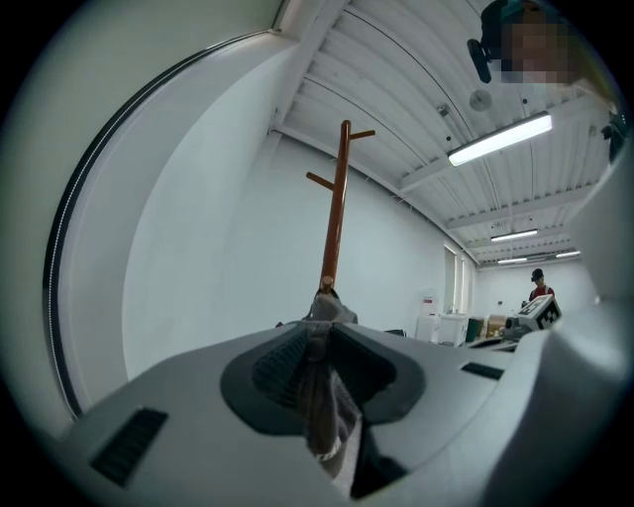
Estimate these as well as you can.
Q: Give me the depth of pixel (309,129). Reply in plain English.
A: 1.31 m from the camera.
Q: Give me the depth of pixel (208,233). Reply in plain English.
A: 0.59 m from the camera.
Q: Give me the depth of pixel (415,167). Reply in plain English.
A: 1.57 m from the camera.
